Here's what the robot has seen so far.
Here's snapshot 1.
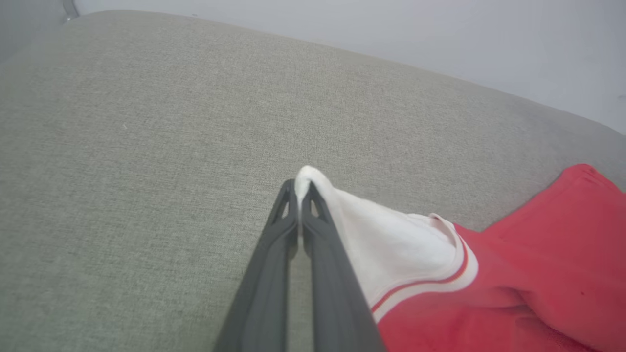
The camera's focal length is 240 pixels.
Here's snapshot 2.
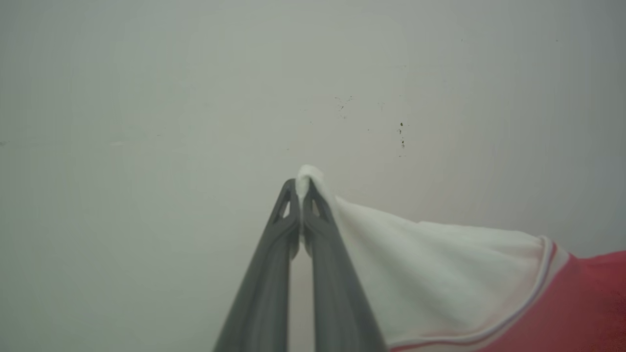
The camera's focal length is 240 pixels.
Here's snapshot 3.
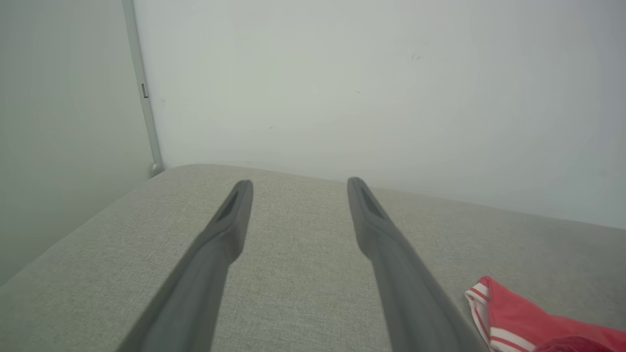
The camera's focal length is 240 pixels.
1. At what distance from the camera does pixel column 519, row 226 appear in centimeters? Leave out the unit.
41
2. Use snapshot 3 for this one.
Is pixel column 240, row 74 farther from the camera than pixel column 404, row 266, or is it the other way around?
pixel column 240, row 74
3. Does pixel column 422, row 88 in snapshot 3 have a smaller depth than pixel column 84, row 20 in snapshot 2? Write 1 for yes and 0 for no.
0
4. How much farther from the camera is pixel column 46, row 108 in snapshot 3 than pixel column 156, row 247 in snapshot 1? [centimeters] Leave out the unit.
26
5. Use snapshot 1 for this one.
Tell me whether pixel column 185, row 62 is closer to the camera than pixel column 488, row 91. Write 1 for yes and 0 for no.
1
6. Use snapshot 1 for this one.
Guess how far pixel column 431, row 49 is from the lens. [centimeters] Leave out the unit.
54
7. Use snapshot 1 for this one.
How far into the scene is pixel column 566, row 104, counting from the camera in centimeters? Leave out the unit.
62
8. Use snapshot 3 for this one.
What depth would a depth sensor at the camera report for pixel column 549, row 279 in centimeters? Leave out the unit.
29
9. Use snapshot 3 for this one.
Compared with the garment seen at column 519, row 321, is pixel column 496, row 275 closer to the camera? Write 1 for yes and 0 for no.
0
